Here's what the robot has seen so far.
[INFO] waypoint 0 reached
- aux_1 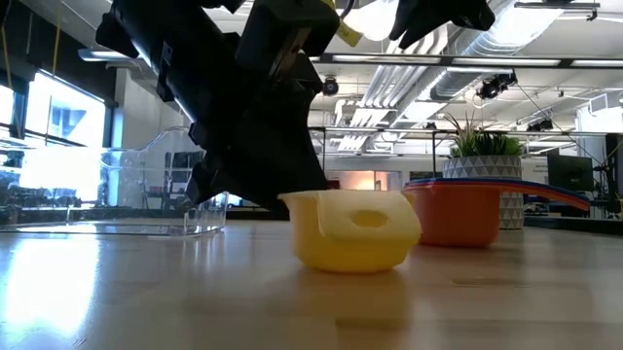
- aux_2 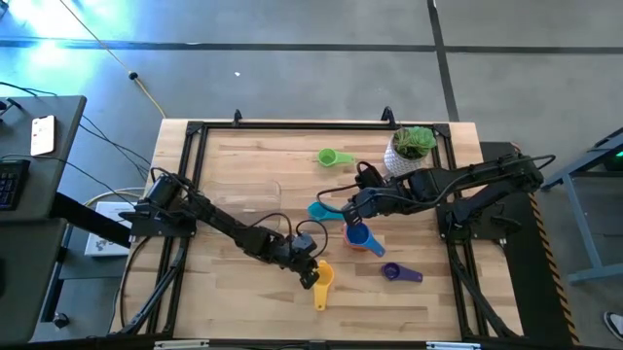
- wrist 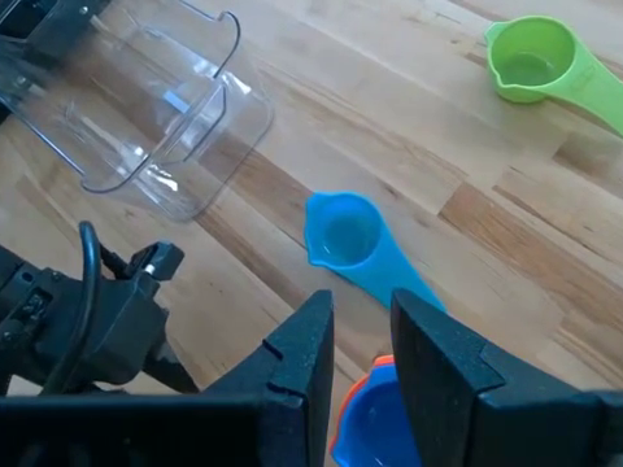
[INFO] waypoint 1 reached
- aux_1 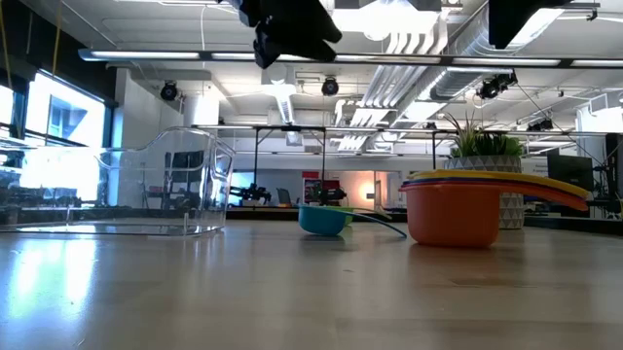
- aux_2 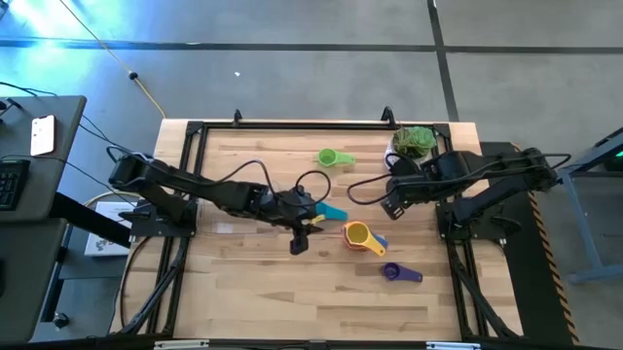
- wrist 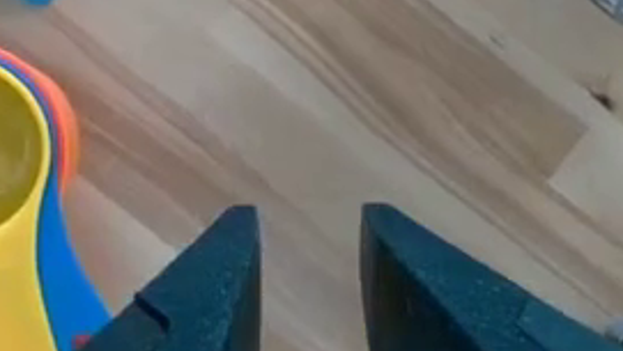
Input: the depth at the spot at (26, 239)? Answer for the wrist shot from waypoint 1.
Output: around 278 mm
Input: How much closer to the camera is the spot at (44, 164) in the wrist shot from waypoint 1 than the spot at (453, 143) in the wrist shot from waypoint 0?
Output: 76 mm
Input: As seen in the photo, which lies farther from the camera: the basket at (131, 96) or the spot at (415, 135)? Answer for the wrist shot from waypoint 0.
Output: the basket at (131, 96)
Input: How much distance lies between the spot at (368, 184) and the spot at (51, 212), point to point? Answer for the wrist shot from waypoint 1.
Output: around 146 mm
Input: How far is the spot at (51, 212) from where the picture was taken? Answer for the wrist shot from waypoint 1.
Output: around 281 mm
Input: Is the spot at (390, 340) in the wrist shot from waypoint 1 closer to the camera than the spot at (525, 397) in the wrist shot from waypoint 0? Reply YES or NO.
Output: NO
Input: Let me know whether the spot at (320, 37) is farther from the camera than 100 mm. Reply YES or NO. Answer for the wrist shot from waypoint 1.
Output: YES
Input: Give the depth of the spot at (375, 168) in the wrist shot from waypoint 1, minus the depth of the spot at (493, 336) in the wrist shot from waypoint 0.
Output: 49 mm
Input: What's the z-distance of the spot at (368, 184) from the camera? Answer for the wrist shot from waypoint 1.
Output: around 355 mm
